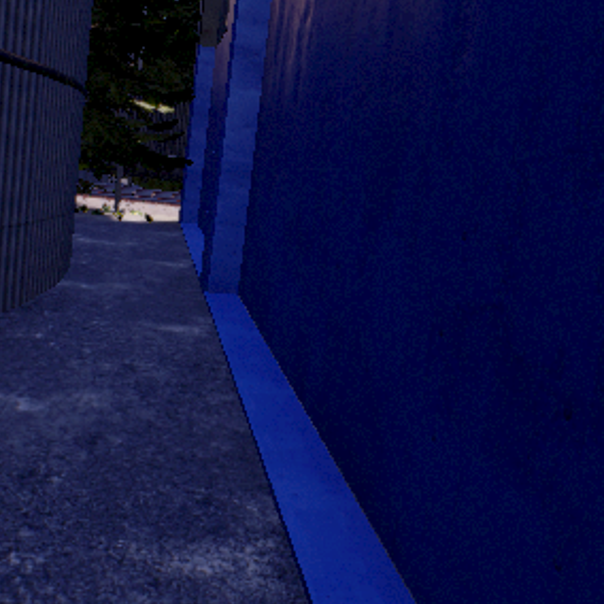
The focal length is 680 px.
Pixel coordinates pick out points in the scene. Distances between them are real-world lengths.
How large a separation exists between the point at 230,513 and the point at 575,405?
7.96 ft

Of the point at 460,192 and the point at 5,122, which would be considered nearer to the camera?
the point at 460,192

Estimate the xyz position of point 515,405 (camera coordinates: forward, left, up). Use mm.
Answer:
(2593, -814, -380)

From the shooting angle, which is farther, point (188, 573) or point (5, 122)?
point (5, 122)

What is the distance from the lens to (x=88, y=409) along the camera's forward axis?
17.6 feet

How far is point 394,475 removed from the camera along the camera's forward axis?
12.2 feet

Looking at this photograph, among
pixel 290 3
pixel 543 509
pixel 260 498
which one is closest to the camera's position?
pixel 543 509

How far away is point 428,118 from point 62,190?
22.8 feet

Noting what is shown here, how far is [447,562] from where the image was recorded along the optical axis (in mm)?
3068

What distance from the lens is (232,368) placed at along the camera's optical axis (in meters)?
6.65

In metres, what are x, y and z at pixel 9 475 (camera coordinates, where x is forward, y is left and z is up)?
(4.22, 1.75, -1.02)

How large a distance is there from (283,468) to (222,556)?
1047 millimetres

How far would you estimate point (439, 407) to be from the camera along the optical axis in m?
3.24

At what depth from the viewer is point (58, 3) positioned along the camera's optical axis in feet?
26.3

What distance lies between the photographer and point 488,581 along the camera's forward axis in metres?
2.72

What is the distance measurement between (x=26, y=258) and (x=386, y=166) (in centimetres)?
552

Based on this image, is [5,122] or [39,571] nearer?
[39,571]

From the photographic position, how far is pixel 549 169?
2.45 m

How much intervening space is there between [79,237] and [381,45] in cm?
1138

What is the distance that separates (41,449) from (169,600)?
178 centimetres

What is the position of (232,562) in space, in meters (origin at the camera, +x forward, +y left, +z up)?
(3.61, 0.35, -1.32)

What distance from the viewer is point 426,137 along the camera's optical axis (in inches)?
142

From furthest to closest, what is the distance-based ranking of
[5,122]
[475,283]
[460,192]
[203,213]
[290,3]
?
[203,213], [290,3], [5,122], [460,192], [475,283]
